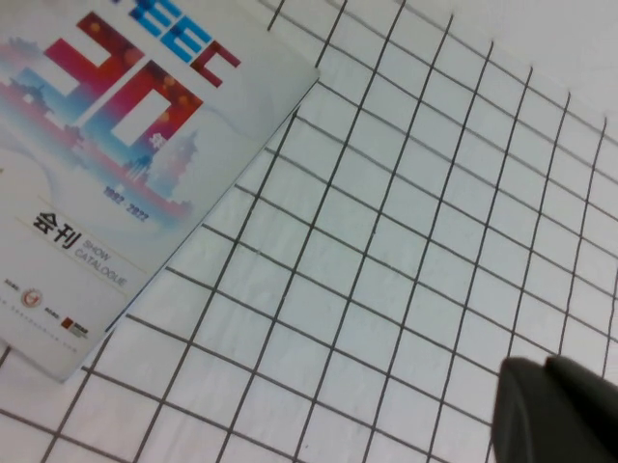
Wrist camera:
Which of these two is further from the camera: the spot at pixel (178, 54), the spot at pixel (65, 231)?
the spot at pixel (178, 54)
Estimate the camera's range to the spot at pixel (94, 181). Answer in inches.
15.2 in
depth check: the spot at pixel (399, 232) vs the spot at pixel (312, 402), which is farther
the spot at pixel (399, 232)
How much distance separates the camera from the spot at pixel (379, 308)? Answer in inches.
17.6 in
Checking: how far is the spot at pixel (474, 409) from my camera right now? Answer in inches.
18.0 in
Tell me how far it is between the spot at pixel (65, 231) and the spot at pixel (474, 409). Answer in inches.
12.8 in
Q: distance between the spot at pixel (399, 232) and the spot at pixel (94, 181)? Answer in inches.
9.2 in
